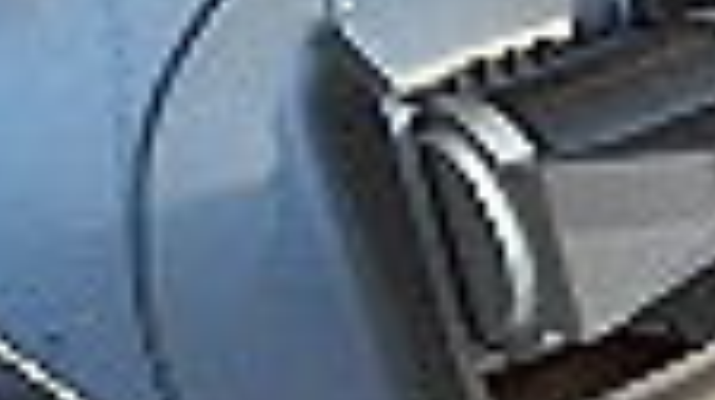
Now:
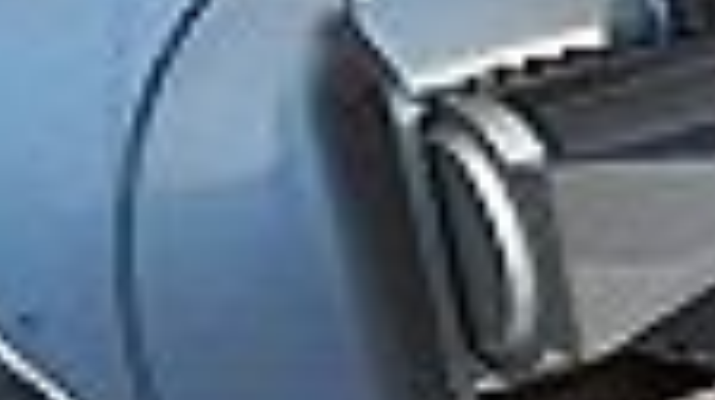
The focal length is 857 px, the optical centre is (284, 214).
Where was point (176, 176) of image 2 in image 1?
[182, 190]
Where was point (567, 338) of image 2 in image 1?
[565, 321]
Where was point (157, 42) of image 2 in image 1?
[157, 63]
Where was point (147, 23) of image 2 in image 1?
[146, 46]
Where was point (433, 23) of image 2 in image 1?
[412, 24]
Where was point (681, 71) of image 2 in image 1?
[648, 63]
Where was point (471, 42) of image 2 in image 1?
[449, 41]
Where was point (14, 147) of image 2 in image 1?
[26, 175]
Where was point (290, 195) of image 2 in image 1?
[292, 200]
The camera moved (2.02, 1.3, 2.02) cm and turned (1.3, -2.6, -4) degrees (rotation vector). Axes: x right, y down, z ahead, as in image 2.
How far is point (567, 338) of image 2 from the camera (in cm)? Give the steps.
Same point in image 1: (565, 321)
Lens distortion: small
Corrected for the turn = (565, 321) rotated by (-1.3, 2.6, 4) degrees = (601, 364)
Shift in x = 601 - 567 = 34 px
Pixels from centre = 601 - 284 = 317 px
Depth = (focal length × move right - pixels from centre × move ahead) / shift = (857 × 2.02 - 317 × 2.02) / 34 = (1731.14 - 640.34) / 34 = 1090.8 / 34 = 32.1 cm
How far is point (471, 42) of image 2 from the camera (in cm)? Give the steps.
Same point in image 1: (449, 41)
Lens distortion: small
Corrected for the turn = (449, 41) rotated by (-1.3, 2.6, 4) degrees = (500, 73)
Shift in y = 73 - 42 = 31 px
Pixels from centre = 73 - 214 = -141 px
Depth = (focal length × move down - pixels from centre × move ahead) / shift = (857 × 1.3 - (-141) × 2.02) / 31 = (1114.1 - (-284.82)) / 31 = 1398.92 / 31 = 45.1 cm
